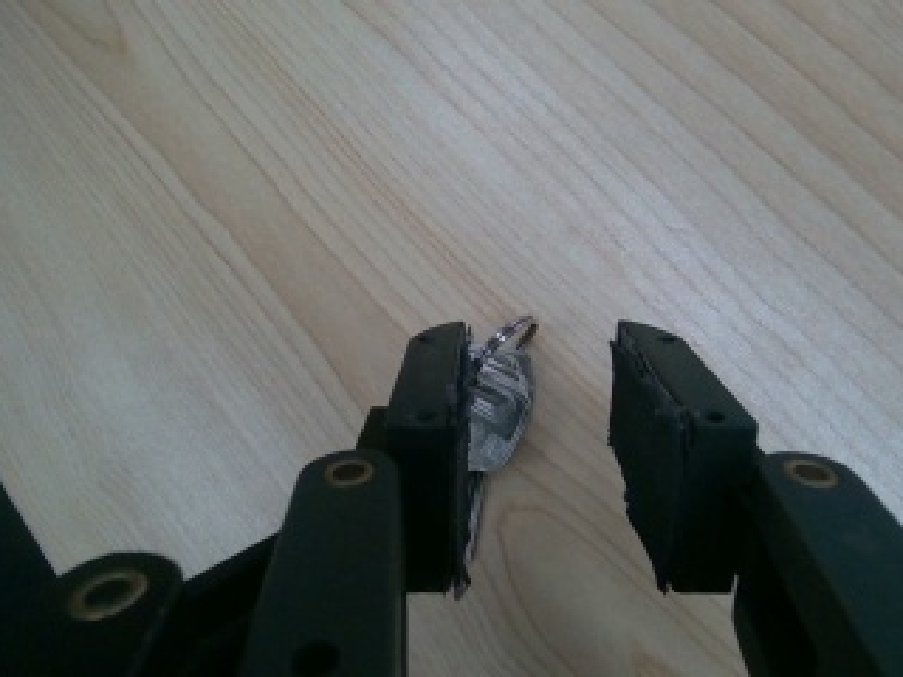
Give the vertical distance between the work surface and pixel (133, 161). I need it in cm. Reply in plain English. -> It's 0.0 cm up.
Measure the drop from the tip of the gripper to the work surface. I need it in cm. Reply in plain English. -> The tips are 3.2 cm up.
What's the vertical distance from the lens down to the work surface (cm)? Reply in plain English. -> It's 14.5 cm up.
